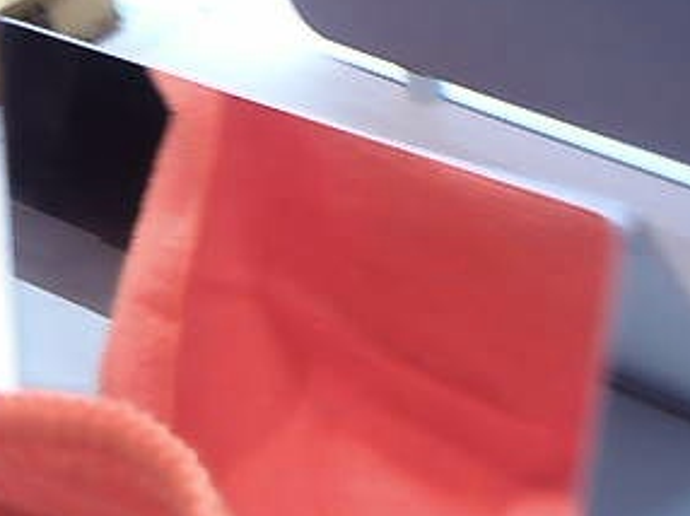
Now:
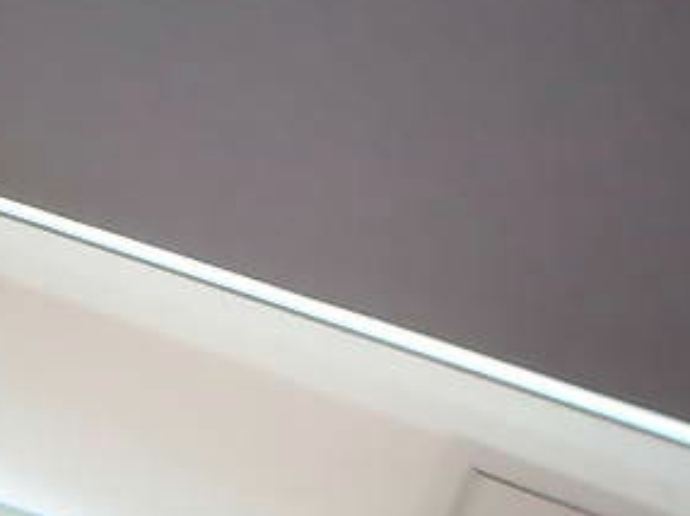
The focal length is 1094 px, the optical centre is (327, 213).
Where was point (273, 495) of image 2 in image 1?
out of view
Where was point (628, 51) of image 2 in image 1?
out of view
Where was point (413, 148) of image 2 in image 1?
out of view
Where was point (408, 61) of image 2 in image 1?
out of view
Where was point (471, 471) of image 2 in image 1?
out of view
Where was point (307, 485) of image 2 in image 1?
out of view
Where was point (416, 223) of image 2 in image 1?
out of view
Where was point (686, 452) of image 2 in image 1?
out of view
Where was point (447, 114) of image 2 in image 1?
out of view
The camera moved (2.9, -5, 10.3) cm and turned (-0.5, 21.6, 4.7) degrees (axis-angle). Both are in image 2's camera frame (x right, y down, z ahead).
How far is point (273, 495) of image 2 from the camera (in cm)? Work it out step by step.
Match in image 1: out of view, so can't triangulate
Depth by eye ~ 39.3 cm
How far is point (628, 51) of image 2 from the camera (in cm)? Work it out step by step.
Match in image 1: out of view, so can't triangulate
Depth by eye ~ 31.5 cm
